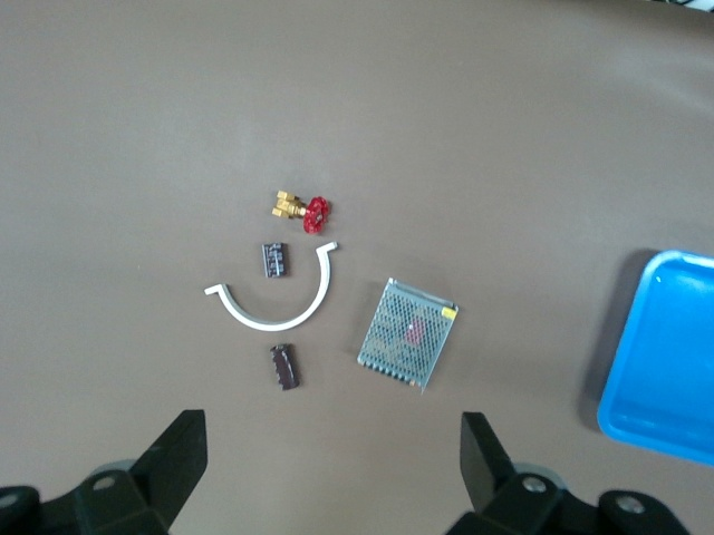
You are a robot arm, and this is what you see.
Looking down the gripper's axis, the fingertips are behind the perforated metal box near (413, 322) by 41 centimeters.
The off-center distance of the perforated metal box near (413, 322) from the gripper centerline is 8 centimeters to the right.
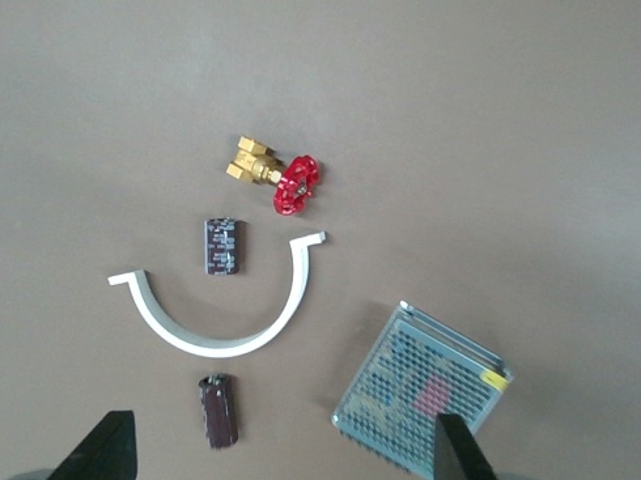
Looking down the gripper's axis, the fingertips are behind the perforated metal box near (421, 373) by 24 centimeters.
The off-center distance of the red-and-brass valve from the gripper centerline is 4 centimeters to the left.
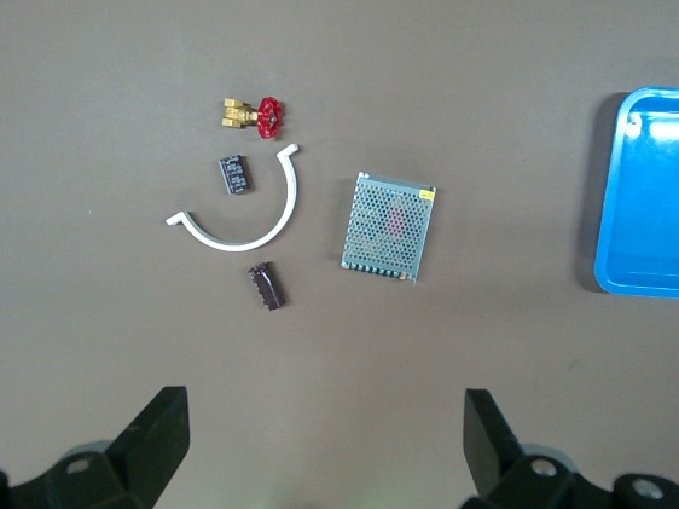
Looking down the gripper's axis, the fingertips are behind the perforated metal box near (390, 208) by 43 centimeters.
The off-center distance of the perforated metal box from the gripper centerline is 5 centimeters to the right.
